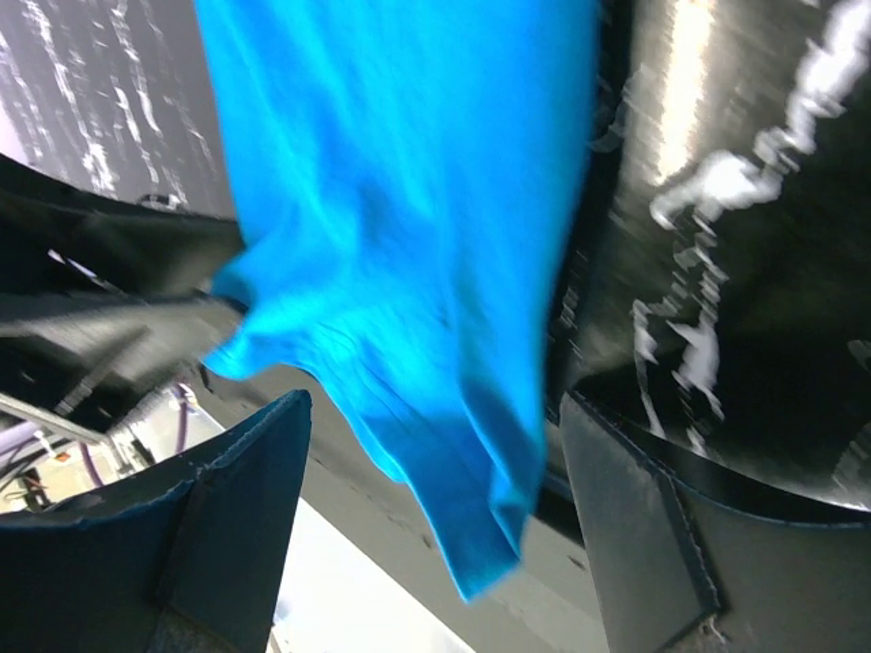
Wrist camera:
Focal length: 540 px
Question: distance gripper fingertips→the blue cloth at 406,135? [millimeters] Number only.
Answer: 72

